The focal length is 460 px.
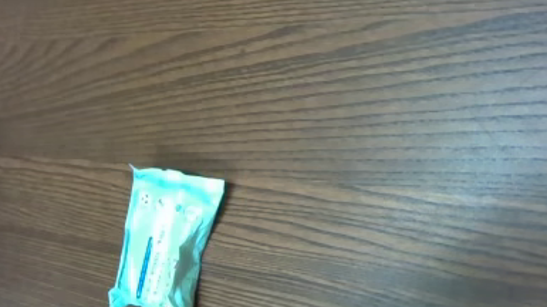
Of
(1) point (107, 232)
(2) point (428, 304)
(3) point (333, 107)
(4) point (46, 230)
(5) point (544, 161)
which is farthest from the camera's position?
(4) point (46, 230)

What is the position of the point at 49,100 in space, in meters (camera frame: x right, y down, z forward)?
(-0.227, -0.054, 0.476)

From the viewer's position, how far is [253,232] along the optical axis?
361 millimetres

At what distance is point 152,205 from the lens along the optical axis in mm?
371

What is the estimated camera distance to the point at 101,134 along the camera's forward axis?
440 mm

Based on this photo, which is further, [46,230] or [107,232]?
[46,230]

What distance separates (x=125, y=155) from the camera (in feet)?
1.39

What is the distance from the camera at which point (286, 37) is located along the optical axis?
1.196ft

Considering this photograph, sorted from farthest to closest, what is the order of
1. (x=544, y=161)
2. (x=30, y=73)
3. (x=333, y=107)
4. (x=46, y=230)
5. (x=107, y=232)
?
(x=30, y=73)
(x=46, y=230)
(x=107, y=232)
(x=333, y=107)
(x=544, y=161)

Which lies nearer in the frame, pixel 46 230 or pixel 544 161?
pixel 544 161

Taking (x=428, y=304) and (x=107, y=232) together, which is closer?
(x=428, y=304)

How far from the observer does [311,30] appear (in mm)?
355

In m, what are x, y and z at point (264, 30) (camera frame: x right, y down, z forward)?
(-0.006, -0.098, 0.374)

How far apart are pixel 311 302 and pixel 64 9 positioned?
379 mm

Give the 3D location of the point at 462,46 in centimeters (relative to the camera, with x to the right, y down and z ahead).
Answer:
(12.7, -7.2, 30.6)

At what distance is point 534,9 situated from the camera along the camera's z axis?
0.29m

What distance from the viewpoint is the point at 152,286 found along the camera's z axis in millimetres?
361

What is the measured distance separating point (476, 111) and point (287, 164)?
0.455 ft

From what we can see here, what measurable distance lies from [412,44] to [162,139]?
0.22m

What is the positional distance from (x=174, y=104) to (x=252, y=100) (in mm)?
77

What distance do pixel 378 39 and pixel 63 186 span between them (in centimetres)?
32.9

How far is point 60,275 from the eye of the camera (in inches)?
17.63
